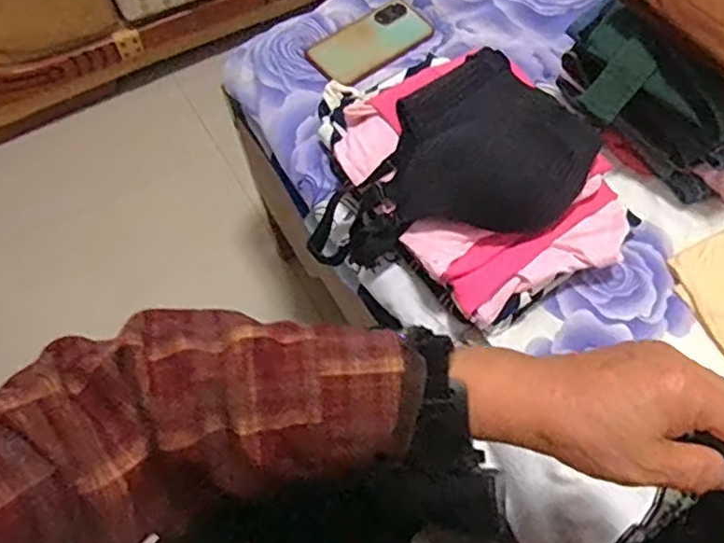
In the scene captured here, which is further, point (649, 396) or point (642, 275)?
point (642, 275)

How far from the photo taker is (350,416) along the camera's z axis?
324mm

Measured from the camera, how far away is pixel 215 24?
1.47 m

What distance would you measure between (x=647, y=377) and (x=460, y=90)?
0.36 metres

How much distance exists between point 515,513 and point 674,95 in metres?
0.39

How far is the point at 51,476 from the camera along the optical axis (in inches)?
10.68

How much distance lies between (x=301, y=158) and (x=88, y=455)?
474mm

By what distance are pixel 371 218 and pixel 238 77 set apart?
1.101 ft

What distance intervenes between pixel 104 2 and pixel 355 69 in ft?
2.55

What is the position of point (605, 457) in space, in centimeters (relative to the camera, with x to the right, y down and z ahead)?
(11.1, 8.2, 30.9)

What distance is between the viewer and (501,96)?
57.9cm

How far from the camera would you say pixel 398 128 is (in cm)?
61.3

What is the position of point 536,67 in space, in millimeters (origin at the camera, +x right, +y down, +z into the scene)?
(216, -252, 762)

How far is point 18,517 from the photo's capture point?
259 mm

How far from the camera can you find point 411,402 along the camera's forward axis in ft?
1.06

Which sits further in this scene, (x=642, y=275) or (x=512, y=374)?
(x=642, y=275)

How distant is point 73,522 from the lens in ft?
0.91

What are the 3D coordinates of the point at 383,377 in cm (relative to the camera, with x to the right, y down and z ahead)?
(1.1, 5.0, 32.6)

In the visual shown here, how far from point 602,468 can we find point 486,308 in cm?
26.5

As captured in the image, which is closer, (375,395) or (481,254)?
(375,395)

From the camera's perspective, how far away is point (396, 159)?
1.980 feet
